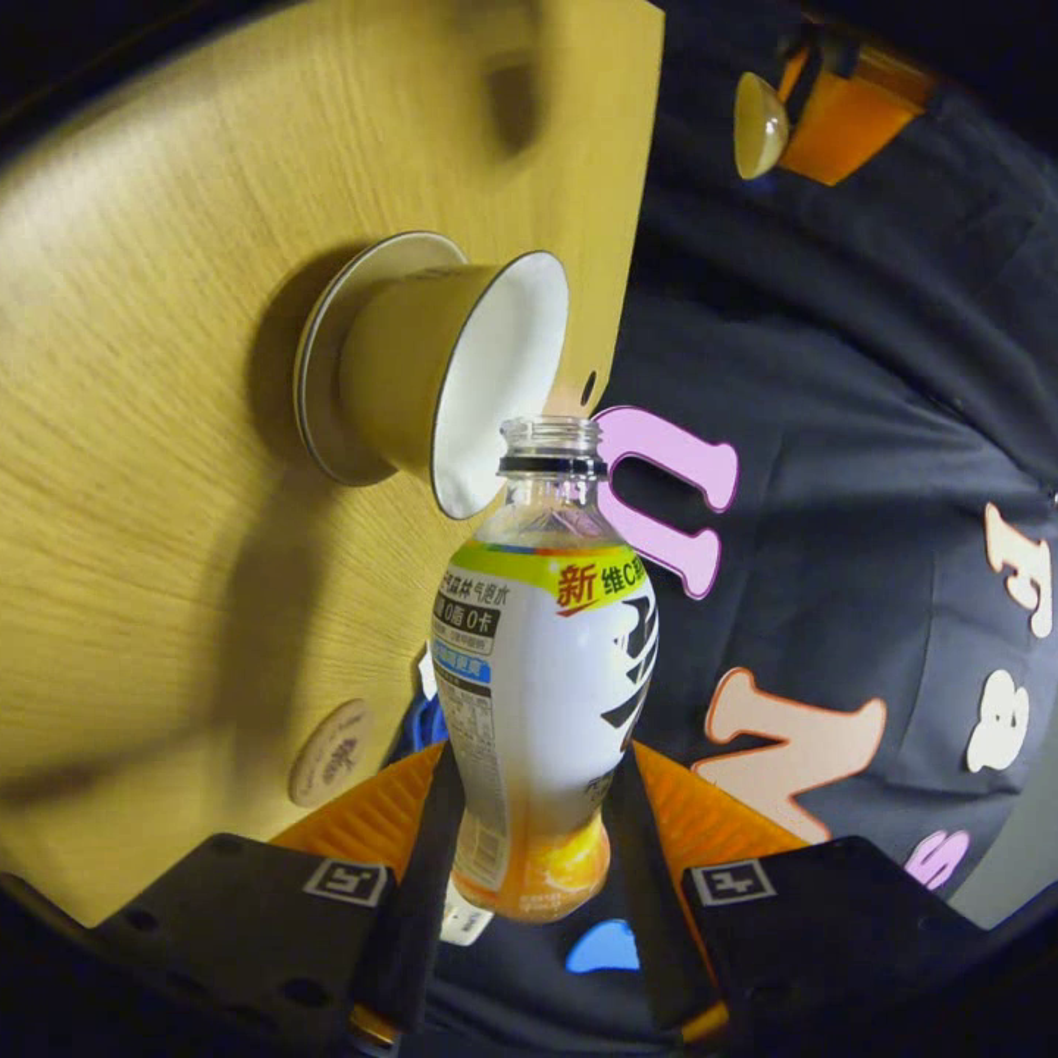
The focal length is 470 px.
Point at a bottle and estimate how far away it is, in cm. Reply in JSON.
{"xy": [545, 614], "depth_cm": 8.8}
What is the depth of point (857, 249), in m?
0.61
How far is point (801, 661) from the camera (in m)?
0.59
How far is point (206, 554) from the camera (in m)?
0.12
